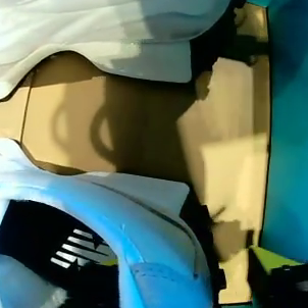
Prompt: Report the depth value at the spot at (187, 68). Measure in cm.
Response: Looks like 13.9 cm.

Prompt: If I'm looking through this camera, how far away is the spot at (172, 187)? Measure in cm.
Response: Roughly 13.7 cm from the viewpoint.

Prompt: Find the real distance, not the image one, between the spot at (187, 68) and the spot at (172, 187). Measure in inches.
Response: It comes to 3.2 in.

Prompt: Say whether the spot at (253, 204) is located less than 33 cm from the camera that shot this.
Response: Yes

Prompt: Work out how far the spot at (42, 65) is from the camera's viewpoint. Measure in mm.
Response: Maybe 172 mm.

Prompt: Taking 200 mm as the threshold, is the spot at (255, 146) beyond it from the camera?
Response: No

